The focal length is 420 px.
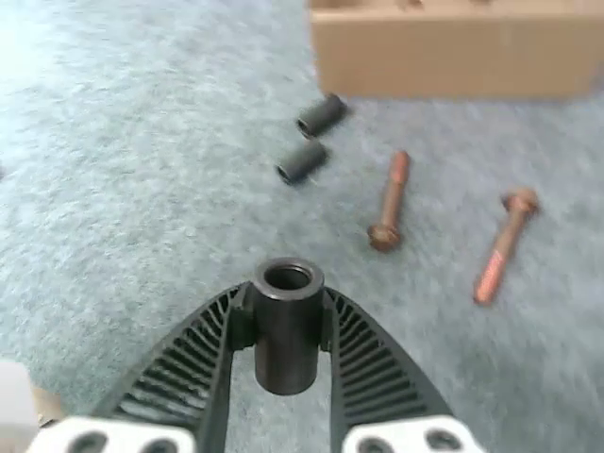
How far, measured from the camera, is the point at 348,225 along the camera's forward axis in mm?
276

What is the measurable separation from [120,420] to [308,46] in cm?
35.1

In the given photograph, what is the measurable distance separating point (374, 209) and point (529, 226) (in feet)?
0.31

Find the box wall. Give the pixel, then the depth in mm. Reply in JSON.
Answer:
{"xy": [453, 57], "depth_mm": 284}

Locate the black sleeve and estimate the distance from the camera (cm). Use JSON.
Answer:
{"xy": [285, 326], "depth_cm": 11.7}

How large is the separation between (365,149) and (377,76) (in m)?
0.05

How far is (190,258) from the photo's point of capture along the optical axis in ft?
0.92

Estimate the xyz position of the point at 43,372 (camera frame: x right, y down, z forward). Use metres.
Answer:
(-0.159, 0.087, 0.254)

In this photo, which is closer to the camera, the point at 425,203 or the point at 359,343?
the point at 359,343

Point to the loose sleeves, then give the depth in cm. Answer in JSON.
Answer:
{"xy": [302, 160], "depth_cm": 28.8}

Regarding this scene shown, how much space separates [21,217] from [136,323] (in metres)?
0.14

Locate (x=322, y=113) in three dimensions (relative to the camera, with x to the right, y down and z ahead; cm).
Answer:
(0.8, -8.2, 30.8)

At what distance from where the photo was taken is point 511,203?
0.836ft

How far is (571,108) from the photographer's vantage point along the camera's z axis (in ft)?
0.97

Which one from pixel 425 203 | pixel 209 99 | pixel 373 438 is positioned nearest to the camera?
pixel 373 438

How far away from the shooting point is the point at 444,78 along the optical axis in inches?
11.82

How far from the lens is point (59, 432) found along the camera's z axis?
7.0cm

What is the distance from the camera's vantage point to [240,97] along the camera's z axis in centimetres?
35.0

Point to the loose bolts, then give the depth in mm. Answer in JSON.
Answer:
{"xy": [389, 202], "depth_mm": 268}

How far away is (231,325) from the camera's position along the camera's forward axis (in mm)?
115

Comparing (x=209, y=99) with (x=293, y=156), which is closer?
(x=293, y=156)
